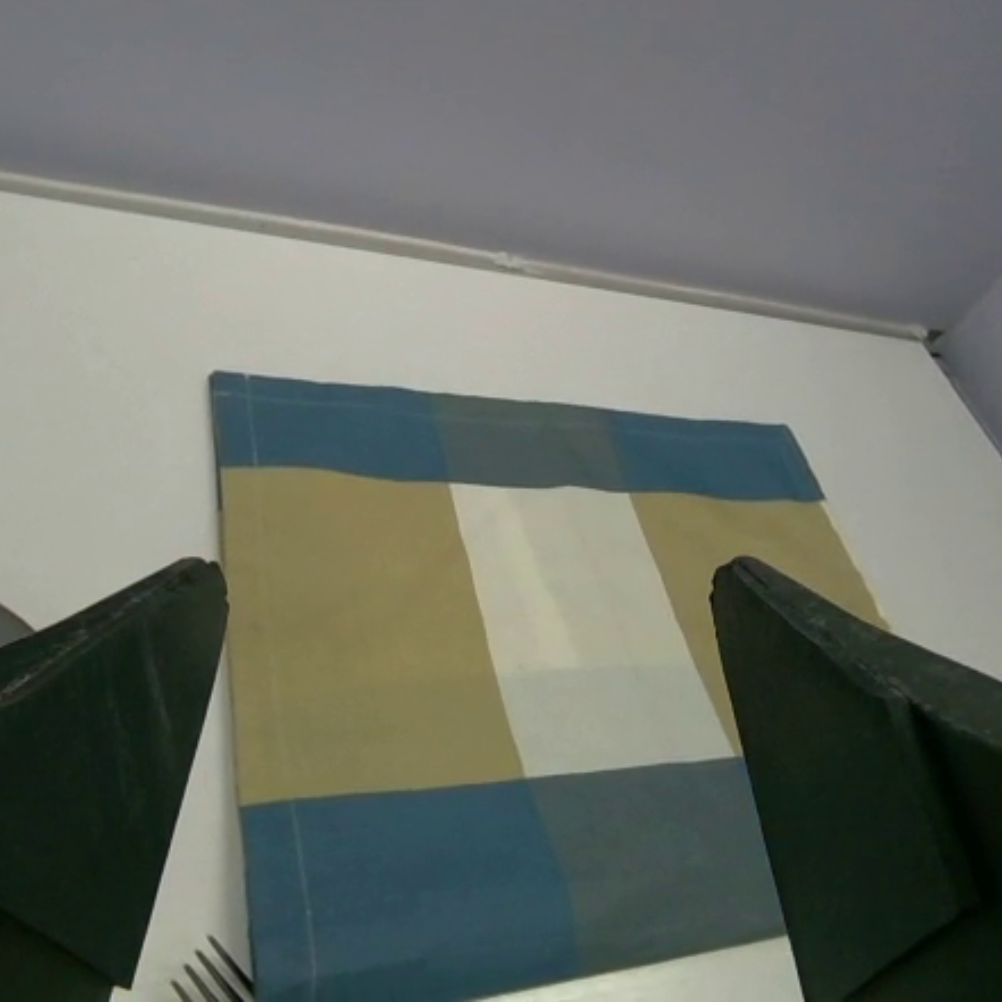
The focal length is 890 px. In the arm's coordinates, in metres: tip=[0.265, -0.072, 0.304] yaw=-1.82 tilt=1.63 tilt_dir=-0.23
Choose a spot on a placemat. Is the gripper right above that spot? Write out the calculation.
Placemat: at (494, 785)
Where the gripper would land: (224, 981)
Error right in the picture ≈ 0.115 m
Error up in the picture ≈ 0.098 m
Picture right, in the arm's axes = (cos(yaw), sin(yaw)) = (cos(-1.82), sin(-1.82)) = (-0.247, -0.969)
Picture up, in the arm's axes = (-sin(yaw), cos(yaw)) = (0.969, -0.247)
Move = error right × picture right + error up × picture up = 0.115 × (-0.247, -0.969) + 0.098 × (0.969, -0.247) = (0.067, -0.136) m
New position = tip + move = (0.265, -0.072) + (0.067, -0.136) = (0.332, -0.208) m
Distance to move = √(0.067² + (-0.136)²) = 0.152 m
Lined up (within 0.02 m)? 0.152 ≥ 0.02, so no
